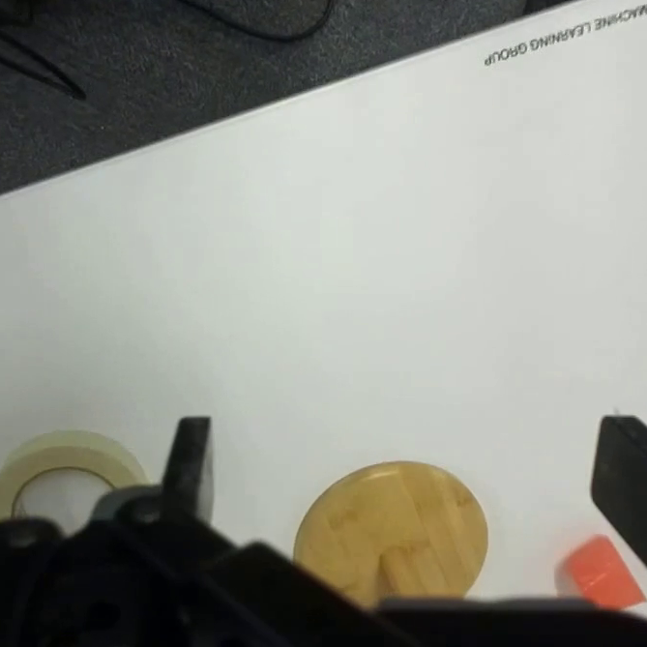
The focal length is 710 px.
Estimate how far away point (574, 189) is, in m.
0.511
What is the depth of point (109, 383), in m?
0.520
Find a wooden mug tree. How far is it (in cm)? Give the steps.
Location: (392, 522)
Endpoints: (294, 544), (487, 522)
Apparent size = √((487 - 294)² + (544 - 522)²) = 194 px
Physical size ≈ 16.1 cm
Depth = focal length × physical size / apparent size = 710 × 16.1 / 194 = 58.9 cm
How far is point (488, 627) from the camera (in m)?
0.092
